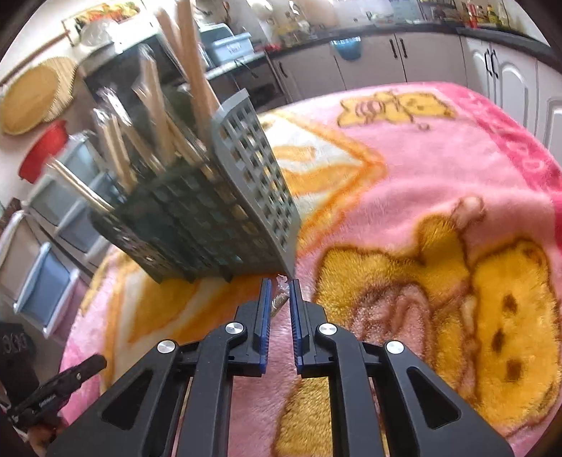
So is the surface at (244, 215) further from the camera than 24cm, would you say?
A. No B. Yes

A. No

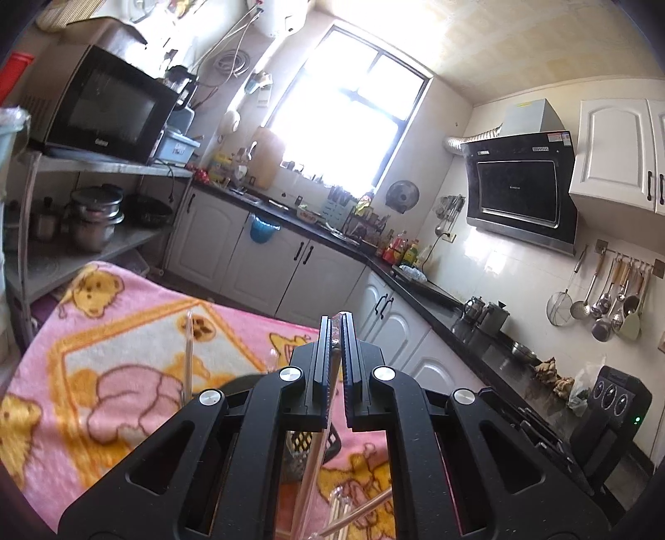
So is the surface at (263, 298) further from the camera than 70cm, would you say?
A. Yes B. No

A. Yes

